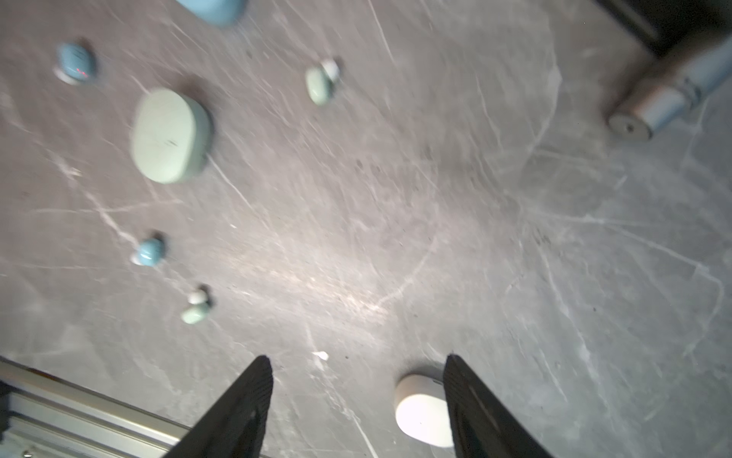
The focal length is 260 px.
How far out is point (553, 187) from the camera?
0.186 meters

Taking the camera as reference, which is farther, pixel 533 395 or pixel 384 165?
pixel 533 395

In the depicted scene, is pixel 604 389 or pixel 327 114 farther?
pixel 604 389

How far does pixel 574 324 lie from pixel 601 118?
146mm

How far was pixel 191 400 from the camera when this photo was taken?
9.67 inches

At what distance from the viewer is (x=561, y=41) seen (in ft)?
0.553

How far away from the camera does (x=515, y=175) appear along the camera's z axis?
0.186 meters

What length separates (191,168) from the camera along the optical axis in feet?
0.614

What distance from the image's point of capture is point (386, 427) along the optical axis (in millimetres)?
236

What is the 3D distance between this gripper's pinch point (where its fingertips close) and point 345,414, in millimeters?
184

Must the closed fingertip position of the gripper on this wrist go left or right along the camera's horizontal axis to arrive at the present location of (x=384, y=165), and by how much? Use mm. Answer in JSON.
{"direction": "right", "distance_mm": 21}

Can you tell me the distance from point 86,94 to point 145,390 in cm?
24.9

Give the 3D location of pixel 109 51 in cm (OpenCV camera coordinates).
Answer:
(-18.4, -11.8, 19.0)

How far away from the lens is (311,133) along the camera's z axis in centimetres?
19.0

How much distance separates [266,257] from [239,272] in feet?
0.089

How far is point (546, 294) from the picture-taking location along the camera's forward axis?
0.201 meters

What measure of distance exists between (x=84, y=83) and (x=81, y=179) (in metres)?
0.071

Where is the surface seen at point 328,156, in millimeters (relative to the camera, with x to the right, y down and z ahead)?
(-22, -46, 193)

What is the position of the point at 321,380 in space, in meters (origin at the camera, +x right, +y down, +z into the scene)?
(-0.033, 0.134, 0.231)

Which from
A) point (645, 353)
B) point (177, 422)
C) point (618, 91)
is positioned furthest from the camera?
point (177, 422)

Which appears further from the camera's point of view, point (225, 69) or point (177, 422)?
point (177, 422)

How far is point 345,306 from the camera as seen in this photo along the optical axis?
21.5 cm

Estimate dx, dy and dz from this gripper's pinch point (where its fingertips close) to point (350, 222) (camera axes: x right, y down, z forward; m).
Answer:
(-0.005, -0.050, 0.107)

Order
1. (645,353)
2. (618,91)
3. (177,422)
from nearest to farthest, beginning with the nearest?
(618,91) < (645,353) < (177,422)

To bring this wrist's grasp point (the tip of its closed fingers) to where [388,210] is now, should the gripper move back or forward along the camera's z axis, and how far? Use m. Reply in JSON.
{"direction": "forward", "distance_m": 0.103}

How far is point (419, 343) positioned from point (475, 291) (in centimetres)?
6.2

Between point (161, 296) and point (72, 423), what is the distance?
0.182m
